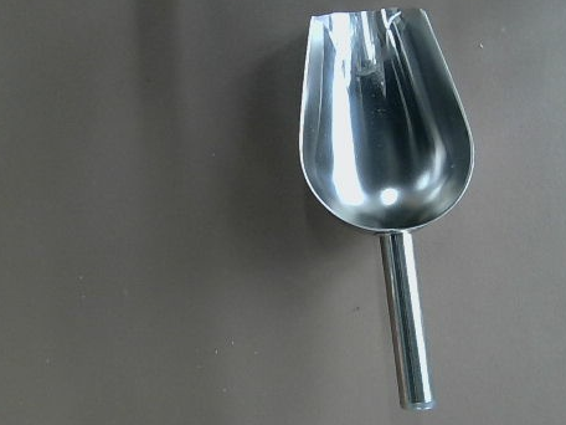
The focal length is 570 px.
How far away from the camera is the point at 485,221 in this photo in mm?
354

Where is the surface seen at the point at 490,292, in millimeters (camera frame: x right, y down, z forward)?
(129, 50, 351)

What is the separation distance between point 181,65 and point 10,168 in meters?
0.12

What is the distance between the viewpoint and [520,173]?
0.36m

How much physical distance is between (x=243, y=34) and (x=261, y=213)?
11.3 cm

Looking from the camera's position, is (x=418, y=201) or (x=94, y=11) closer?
(x=418, y=201)

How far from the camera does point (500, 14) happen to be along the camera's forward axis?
363 mm

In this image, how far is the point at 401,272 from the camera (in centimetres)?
30.5

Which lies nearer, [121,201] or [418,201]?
[418,201]

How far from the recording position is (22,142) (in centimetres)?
36.2

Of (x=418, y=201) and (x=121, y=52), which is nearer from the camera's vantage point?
(x=418, y=201)

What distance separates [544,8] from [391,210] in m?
0.17

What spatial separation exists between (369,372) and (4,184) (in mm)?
253

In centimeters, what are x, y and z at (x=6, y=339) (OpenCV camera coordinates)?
(-16.8, 7.8, 35.4)

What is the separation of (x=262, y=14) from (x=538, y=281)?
24.0 centimetres

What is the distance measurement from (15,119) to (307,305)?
214 mm

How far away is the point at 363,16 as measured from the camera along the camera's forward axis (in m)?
0.36

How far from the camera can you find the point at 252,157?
35.9cm

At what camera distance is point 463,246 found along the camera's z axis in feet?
1.16

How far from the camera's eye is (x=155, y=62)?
0.36 metres

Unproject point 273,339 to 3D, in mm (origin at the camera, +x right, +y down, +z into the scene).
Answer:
(-6, 78, 352)
